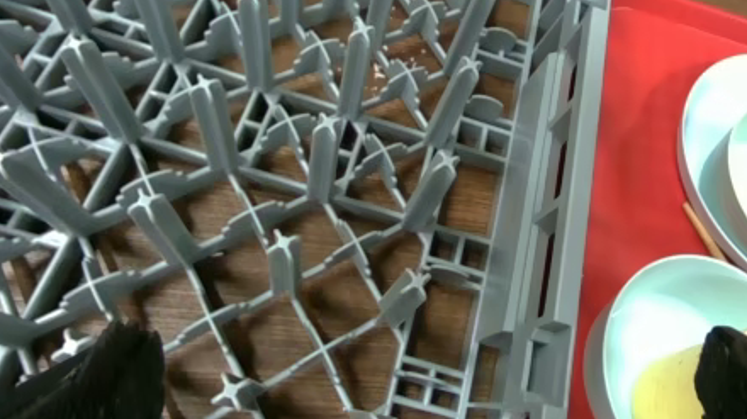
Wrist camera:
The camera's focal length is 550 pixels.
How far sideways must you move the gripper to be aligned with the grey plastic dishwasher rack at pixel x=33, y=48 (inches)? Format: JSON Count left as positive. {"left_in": 8}
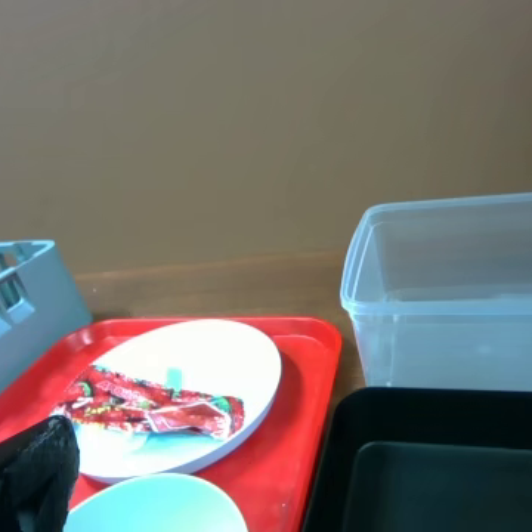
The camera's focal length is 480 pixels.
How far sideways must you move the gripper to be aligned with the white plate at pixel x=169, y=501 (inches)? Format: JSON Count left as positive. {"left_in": 3}
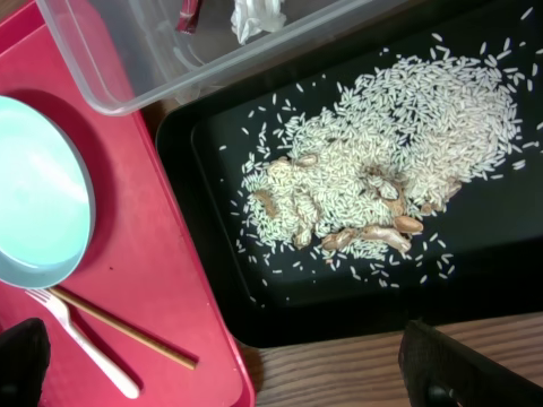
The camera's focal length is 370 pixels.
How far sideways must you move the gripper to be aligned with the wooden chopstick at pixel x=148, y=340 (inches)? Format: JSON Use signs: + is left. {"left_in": 3}
